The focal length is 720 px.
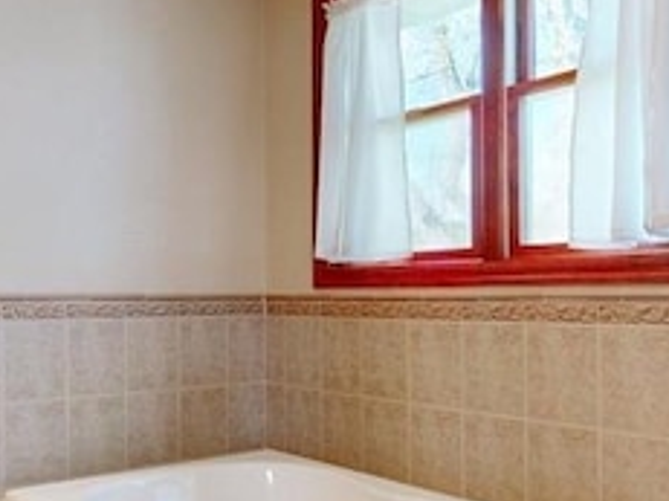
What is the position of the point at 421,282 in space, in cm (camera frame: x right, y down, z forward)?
(23, 10, 225)

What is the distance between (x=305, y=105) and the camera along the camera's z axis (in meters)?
2.64

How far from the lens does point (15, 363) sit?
2.01 meters

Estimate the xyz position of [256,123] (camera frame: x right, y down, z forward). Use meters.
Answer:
(-0.32, -0.48, 2.77)

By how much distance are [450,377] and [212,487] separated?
0.77 m

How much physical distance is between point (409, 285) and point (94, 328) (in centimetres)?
100

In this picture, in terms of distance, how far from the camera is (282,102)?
2732 millimetres

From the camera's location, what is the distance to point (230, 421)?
259 cm

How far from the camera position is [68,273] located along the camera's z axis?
7.10 feet

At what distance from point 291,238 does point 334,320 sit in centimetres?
37

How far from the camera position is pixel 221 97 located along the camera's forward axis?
8.72 ft

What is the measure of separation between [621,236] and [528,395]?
48 centimetres

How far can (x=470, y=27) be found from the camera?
7.46 feet

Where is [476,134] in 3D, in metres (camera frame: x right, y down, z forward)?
(0.36, -0.32, 2.21)

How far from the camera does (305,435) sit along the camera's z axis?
2558 millimetres

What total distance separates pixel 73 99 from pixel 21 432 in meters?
1.06

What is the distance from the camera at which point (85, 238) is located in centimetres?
222

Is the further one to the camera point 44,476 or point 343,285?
point 343,285

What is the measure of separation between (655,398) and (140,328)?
1.46 metres

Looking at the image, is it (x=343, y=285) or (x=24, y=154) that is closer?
(x=24, y=154)

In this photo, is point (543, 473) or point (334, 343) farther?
point (334, 343)
